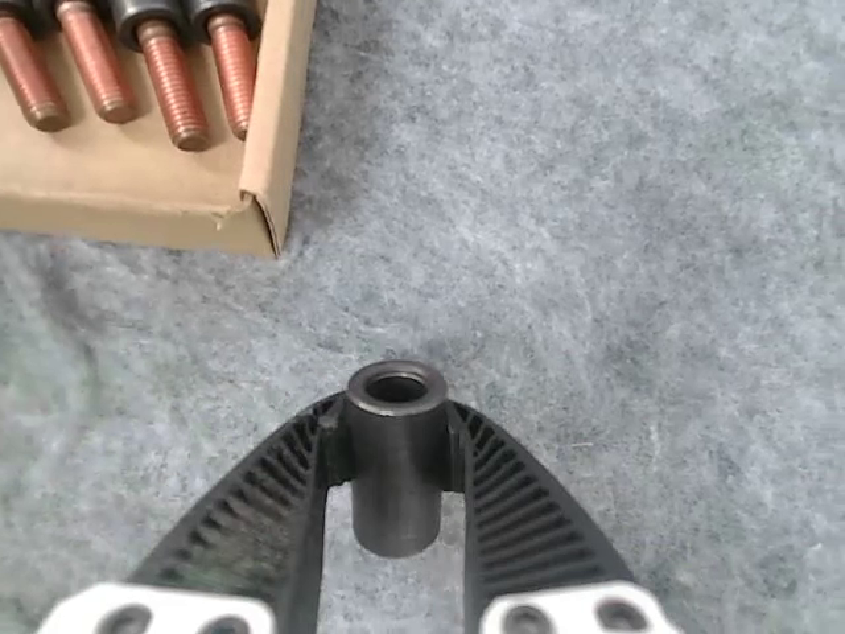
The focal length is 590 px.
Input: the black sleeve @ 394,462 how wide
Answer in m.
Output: 0.020 m
